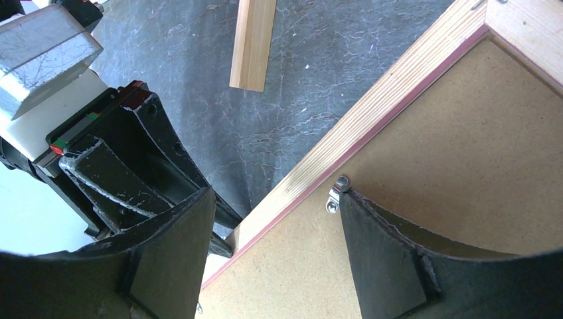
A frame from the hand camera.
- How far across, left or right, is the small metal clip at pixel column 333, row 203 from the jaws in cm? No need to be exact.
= 3 right
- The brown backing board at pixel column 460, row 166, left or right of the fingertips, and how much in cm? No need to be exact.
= 8 right
